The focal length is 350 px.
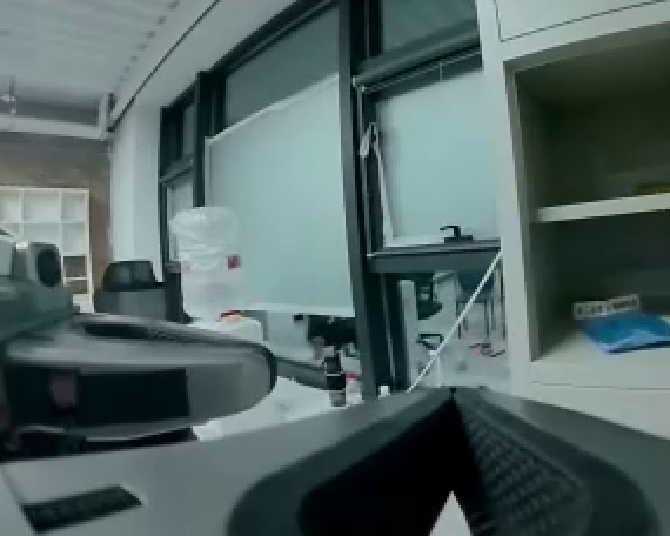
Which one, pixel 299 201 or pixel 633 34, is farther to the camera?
pixel 299 201

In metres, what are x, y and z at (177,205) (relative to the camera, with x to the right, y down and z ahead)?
(-1.537, -0.561, 3.492)

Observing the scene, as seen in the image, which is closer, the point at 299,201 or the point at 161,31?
the point at 299,201

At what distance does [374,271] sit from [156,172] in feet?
9.999

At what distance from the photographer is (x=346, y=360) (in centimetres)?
188.2

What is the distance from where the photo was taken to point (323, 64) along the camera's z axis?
1.903m

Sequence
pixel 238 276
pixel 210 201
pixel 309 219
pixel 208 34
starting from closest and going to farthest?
pixel 238 276 < pixel 309 219 < pixel 208 34 < pixel 210 201

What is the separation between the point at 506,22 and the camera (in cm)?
38.3

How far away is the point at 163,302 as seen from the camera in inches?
95.79

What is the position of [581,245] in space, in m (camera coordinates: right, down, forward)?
(0.559, -0.039, 0.683)

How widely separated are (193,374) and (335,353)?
1690 mm

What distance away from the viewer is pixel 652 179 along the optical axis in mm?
540

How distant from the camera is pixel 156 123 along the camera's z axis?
3.655 meters

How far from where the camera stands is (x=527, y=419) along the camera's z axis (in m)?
0.079

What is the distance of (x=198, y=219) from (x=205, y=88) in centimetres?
196.3

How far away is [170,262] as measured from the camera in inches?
143.33

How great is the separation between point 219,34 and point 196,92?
625mm

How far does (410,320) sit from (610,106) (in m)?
1.289

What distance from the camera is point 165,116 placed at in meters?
3.665

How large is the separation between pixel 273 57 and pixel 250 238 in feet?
4.095

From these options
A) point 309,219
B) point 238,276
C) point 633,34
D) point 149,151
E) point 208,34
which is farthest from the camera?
point 149,151

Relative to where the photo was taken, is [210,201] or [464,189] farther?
[210,201]

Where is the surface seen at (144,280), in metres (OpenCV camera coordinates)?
(-1.231, 0.102, 2.343)
